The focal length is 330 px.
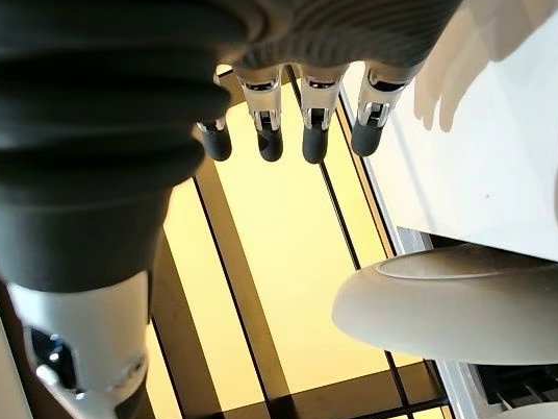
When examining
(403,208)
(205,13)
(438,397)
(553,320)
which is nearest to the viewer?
(205,13)

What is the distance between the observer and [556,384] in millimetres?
400

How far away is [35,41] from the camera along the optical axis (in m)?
0.041

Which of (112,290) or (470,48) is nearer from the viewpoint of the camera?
(112,290)

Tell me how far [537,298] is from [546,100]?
110 mm

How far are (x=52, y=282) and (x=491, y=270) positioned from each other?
0.225m

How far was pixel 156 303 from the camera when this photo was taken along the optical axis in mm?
748

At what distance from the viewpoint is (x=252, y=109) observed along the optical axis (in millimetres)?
157

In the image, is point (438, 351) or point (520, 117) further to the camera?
point (438, 351)

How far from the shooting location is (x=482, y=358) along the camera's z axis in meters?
0.149

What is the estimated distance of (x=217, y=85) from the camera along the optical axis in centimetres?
6.3

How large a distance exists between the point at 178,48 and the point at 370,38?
51 millimetres

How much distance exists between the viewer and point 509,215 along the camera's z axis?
0.494 ft

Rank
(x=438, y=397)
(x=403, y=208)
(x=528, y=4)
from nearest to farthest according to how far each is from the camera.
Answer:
(x=528, y=4) → (x=403, y=208) → (x=438, y=397)

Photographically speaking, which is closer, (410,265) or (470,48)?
(470,48)

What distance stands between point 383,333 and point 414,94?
16.0 cm

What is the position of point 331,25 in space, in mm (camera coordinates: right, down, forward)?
(12, -40, 77)

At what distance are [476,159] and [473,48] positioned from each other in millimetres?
53

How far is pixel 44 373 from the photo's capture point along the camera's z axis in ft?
0.210

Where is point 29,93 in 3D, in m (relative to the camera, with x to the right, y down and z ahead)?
(-0.032, -0.015, 0.043)

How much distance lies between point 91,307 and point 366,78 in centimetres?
11.1

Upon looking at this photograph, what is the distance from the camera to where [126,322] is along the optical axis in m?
0.065

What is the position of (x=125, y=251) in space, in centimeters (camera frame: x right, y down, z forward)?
(-2.8, 0.8, 5.9)
